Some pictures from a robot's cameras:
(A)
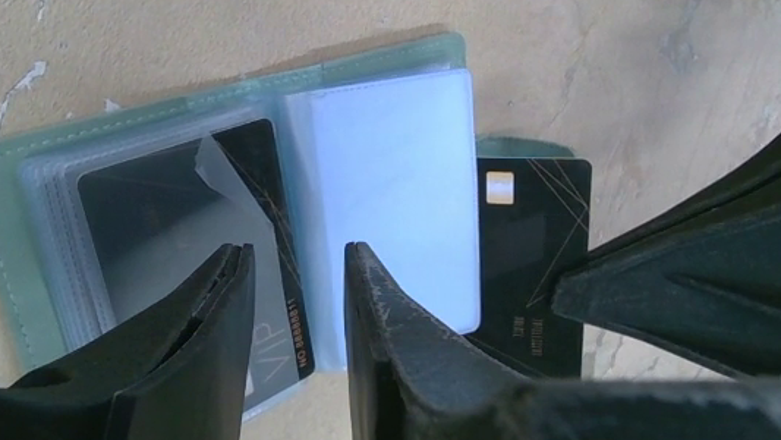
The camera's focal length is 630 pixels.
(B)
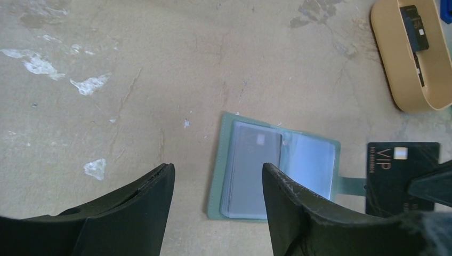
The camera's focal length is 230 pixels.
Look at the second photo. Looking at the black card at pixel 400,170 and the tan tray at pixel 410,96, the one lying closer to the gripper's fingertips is the black card.
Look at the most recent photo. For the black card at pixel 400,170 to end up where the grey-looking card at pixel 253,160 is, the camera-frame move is 12.7 centimetres to the left, 0.5 centimetres up and 3.1 centimetres forward.
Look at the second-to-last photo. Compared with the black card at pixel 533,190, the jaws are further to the left in the image.
